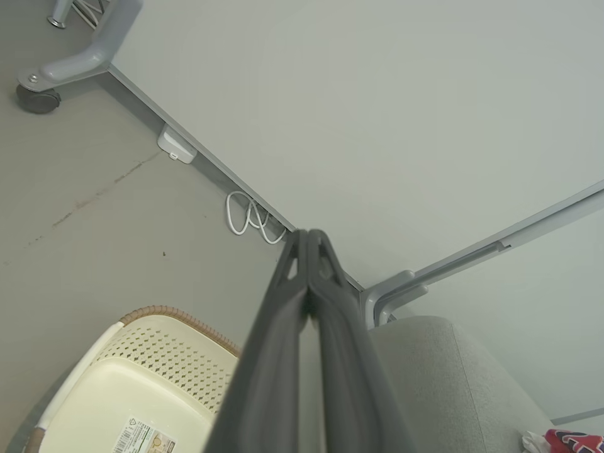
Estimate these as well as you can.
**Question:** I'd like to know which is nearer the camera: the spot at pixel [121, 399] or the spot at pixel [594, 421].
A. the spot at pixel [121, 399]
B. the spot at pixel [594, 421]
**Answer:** A.

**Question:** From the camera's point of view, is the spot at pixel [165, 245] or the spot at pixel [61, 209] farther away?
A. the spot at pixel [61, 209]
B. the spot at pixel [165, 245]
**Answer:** B.

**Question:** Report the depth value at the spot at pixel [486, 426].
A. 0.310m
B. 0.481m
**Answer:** B.

